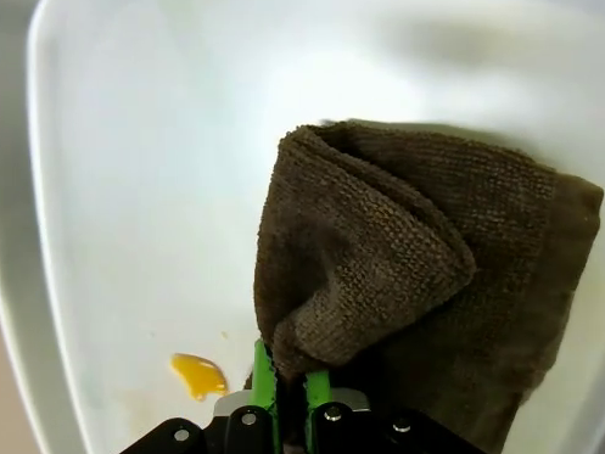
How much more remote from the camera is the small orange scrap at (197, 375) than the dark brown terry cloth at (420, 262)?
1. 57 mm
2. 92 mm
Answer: 2
